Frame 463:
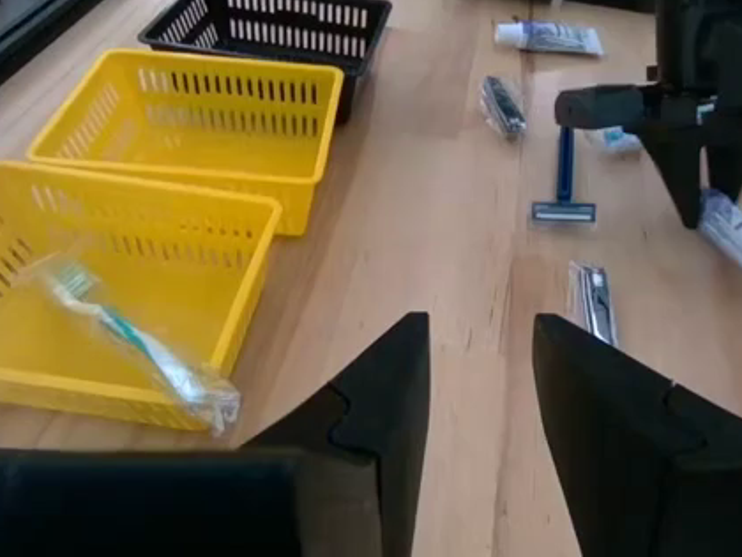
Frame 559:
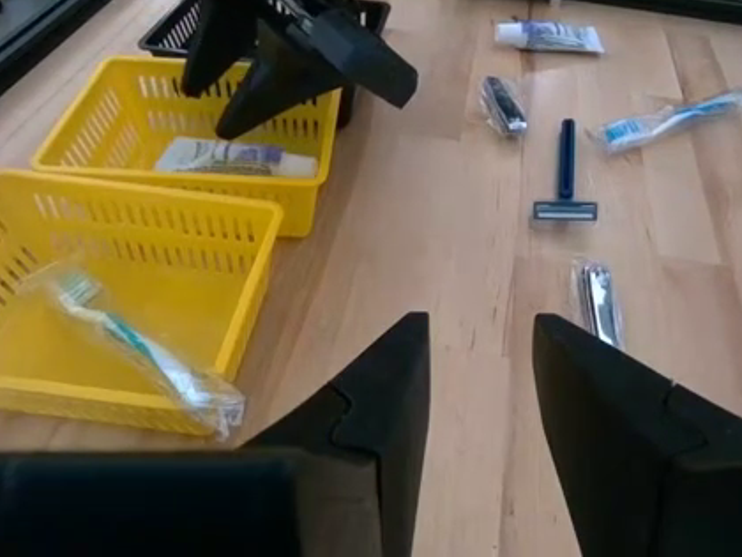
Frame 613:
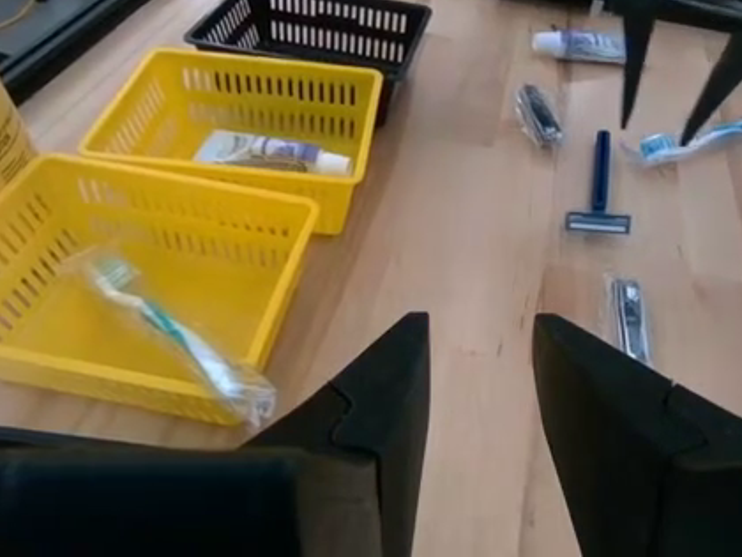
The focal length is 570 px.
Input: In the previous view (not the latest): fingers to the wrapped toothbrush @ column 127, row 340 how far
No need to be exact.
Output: 19 centimetres
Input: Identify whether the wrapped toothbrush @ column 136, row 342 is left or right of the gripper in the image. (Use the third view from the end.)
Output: Left
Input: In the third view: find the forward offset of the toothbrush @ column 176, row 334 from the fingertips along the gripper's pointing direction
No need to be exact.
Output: 11 centimetres
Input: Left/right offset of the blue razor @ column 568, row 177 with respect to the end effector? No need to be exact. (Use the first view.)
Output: Right 8 centimetres
